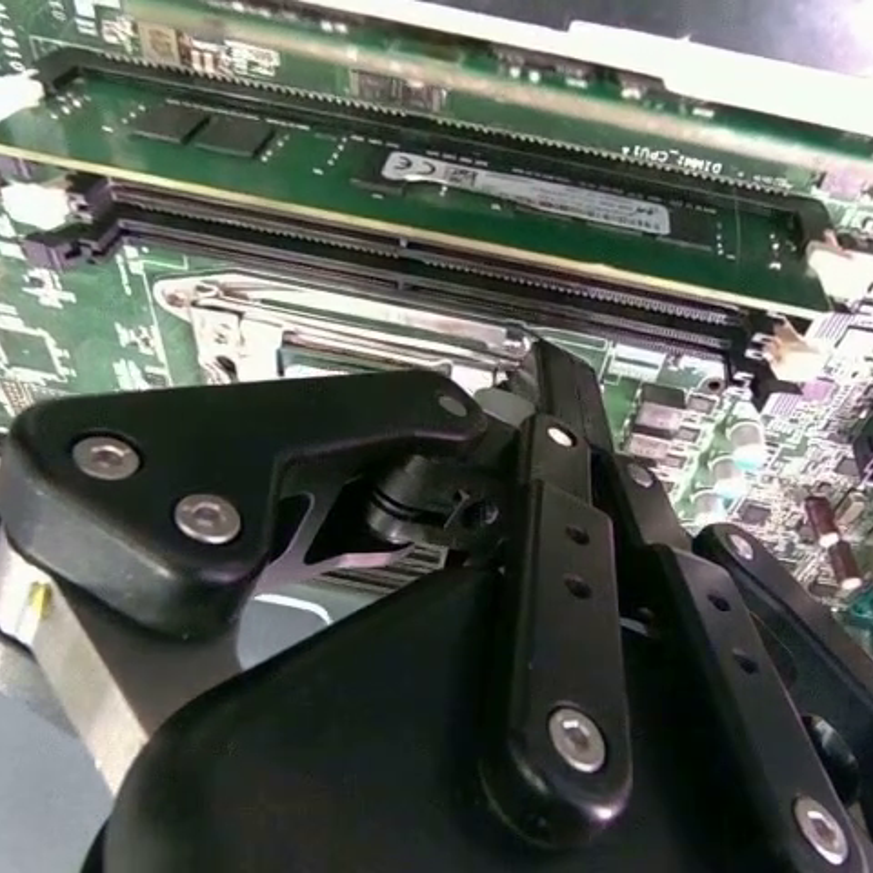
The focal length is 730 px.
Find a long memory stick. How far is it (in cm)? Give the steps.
Location: (468, 180)
Opposite edges: (37, 105), (805, 261)
Apparent span = √((805 − 37)² + (261 − 105)²) = 784 px
Physical span ≈ 12.9 cm
Distance from the camera = focal length × physical span / apparent span = 730 × 12.9 / 784 = 12.0 cm
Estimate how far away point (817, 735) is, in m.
0.10
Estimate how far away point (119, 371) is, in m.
0.19
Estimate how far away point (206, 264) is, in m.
0.16
